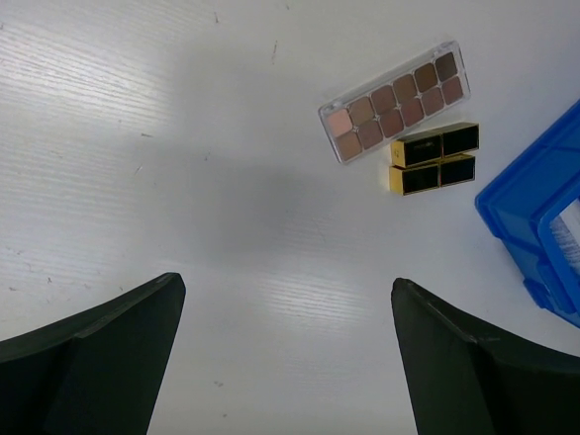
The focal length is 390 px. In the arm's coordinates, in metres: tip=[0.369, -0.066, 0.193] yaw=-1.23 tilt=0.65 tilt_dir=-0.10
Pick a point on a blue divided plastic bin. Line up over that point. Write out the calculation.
Blue divided plastic bin: at (565, 165)
Going straight down, the gripper lands at: (226, 196)
Offset right in the image ~ 0.285 m
Offset up in the image ~ 0.023 m
Image right, in the arm's axes = (cos(yaw), sin(yaw)) = (cos(-1.23), sin(-1.23)) = (0.334, -0.942)
Image up, in the arm's axes = (-sin(yaw), cos(yaw)) = (0.942, 0.334)
Move = offset right * image right + offset up * image up = 0.285 * (0.334, -0.942) + 0.023 * (0.942, 0.334) = (0.117, -0.261) m
Target = tip + move = (0.369, -0.066) + (0.117, -0.261) = (0.486, -0.327) m
Distance to move = sqrt(0.117**2 + (-0.261)**2) = 0.286 m
Lined up before moving (within 0.02 m)? 0.286 >= 0.02, so no
